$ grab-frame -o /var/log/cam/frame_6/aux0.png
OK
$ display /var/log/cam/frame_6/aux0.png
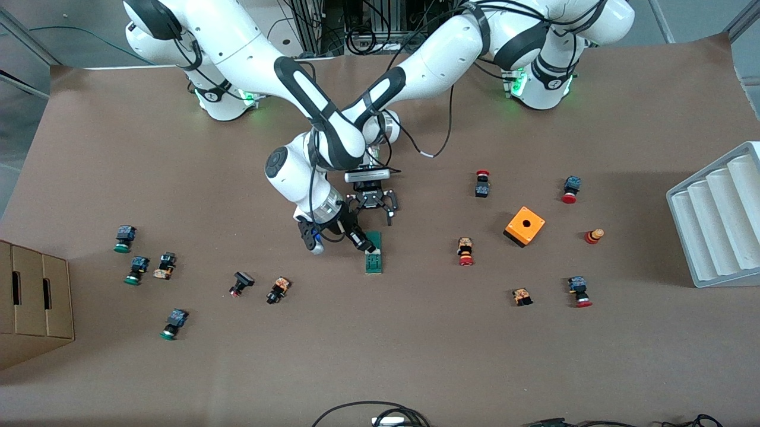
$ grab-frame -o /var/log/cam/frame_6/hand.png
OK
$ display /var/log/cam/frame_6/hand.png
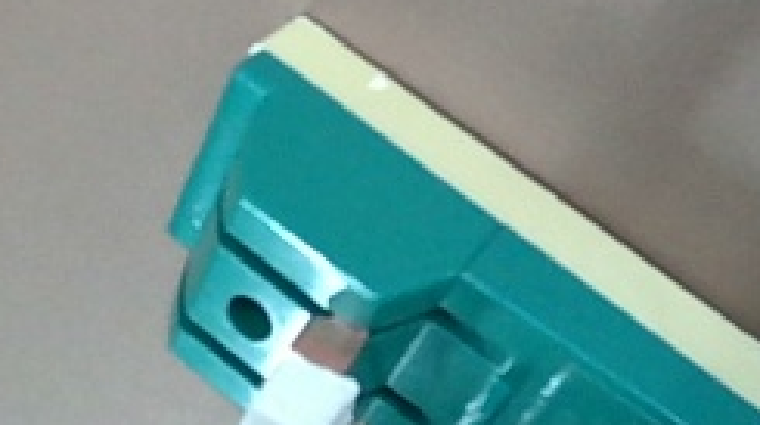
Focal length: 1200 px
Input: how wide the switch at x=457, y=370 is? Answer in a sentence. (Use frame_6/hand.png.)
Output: To fit around the switch at x=457, y=370, the fingers should spread 1.7 centimeters.
